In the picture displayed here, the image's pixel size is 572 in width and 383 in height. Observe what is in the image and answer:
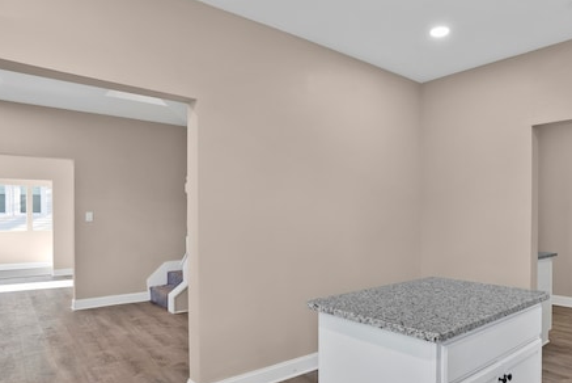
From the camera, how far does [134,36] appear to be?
284 centimetres

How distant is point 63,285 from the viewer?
7.98 metres

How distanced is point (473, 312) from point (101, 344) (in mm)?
3918

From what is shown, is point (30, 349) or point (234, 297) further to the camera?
point (30, 349)

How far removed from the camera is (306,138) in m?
3.66

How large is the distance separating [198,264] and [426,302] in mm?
1698

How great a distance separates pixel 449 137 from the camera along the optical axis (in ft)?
14.3

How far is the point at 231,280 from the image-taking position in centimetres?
315

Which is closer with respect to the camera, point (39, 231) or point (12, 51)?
point (12, 51)

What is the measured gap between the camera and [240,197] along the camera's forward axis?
3220mm

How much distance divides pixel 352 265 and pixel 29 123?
15.3 feet

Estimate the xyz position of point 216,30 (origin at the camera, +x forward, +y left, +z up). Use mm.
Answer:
(3187, 487, 1159)

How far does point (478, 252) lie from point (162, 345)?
3324 millimetres

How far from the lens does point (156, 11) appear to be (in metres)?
2.93

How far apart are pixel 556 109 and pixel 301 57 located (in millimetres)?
2266

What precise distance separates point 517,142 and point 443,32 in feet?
4.15

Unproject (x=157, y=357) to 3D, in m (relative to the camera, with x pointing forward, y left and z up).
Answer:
(3.92, 1.17, -1.54)

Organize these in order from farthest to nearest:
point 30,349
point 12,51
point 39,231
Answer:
point 39,231 → point 30,349 → point 12,51

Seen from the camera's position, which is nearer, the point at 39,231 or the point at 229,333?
the point at 229,333

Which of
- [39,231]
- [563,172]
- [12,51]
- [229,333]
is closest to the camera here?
[12,51]

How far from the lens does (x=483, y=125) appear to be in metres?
4.03

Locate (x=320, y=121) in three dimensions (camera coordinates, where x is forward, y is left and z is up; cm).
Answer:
(376, -32, 62)

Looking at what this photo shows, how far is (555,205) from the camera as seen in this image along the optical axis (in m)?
5.49
